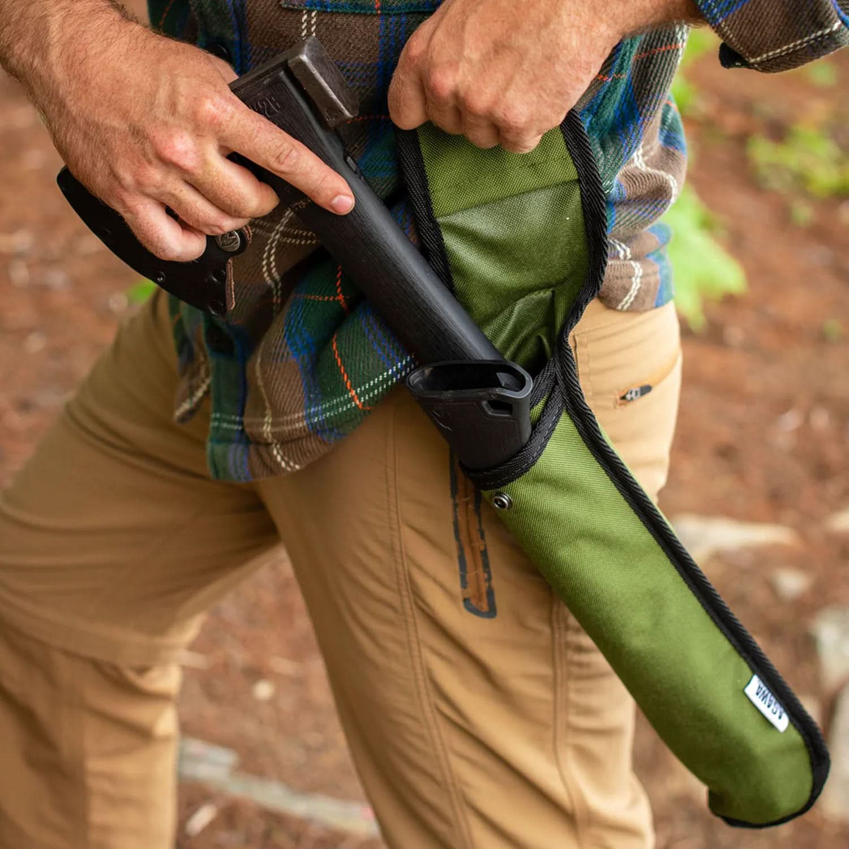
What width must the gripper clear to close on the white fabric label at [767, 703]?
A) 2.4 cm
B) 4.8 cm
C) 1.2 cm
C
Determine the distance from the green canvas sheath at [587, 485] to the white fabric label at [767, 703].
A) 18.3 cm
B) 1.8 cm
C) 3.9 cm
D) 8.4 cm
A
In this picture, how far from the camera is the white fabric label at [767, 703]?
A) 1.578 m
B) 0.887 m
B
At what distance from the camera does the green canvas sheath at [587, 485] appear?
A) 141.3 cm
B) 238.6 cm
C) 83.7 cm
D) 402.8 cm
C
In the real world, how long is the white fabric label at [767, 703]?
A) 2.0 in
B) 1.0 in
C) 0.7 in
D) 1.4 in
D
